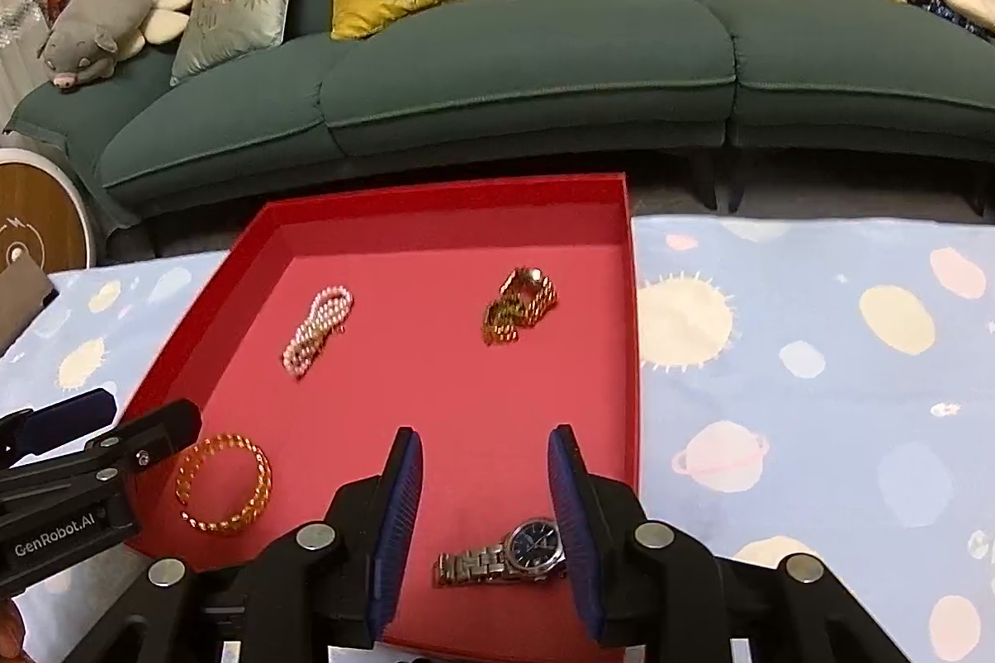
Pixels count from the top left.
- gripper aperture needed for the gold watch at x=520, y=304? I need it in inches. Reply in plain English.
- Width-wise, the gold watch at x=520, y=304 comes in at 1.1 inches.
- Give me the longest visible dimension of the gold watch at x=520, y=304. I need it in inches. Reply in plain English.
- The span of the gold watch at x=520, y=304 along its longest direction is 1.8 inches.
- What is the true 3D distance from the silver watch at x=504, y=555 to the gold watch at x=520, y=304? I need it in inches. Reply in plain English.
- The distance of the silver watch at x=504, y=555 from the gold watch at x=520, y=304 is about 5.2 inches.
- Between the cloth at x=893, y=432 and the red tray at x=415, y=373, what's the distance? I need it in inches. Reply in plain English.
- Measured point to point, the cloth at x=893, y=432 and the red tray at x=415, y=373 are 9.5 inches apart.
